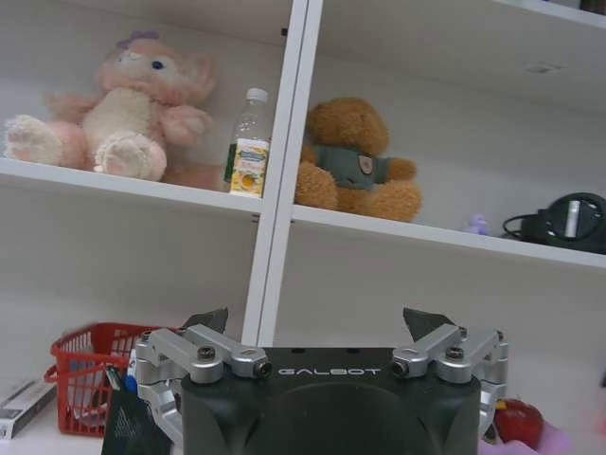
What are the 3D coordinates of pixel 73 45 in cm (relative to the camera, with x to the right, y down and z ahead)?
(-40.6, -33.3, 66.1)

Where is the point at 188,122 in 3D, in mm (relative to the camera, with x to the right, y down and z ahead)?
(-164, -160, 550)

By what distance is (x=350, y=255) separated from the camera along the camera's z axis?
716mm

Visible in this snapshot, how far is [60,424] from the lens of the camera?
1.621ft

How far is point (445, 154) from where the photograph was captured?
2.468 ft

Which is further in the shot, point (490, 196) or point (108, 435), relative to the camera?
point (490, 196)

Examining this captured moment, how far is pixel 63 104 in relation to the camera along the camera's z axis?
1.833 feet

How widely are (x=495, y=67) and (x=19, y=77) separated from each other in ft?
2.794

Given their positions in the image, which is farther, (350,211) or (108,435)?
(350,211)

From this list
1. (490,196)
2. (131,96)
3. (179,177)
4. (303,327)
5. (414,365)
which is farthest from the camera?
(490,196)

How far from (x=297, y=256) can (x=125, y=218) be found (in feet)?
1.048

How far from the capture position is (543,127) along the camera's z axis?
0.780m

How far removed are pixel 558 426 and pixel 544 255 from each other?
487mm

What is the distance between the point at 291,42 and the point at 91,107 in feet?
1.086

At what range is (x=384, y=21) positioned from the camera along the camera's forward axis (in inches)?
23.14

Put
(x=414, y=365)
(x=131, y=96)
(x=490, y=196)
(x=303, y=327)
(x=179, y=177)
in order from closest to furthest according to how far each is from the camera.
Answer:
(x=414, y=365)
(x=131, y=96)
(x=179, y=177)
(x=303, y=327)
(x=490, y=196)

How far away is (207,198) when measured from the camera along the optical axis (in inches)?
17.83

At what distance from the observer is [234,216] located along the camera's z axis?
1.926 ft

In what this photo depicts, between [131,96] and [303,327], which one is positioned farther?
[303,327]

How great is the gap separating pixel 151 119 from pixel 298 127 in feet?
0.805

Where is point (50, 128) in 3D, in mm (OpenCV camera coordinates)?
(-322, -132, 477)

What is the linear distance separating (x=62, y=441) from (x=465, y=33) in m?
0.832

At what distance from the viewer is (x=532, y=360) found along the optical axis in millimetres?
759
